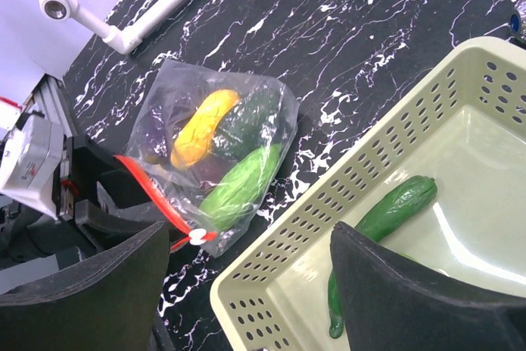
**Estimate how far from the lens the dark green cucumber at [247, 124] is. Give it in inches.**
14.6 inches

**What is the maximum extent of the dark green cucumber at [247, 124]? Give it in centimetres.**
9.6 centimetres

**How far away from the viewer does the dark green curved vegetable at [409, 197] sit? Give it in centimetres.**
27.3 centimetres

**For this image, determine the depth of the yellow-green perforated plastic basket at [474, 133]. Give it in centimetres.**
28.6 centimetres

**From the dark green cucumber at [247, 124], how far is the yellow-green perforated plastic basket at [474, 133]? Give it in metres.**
0.220 metres

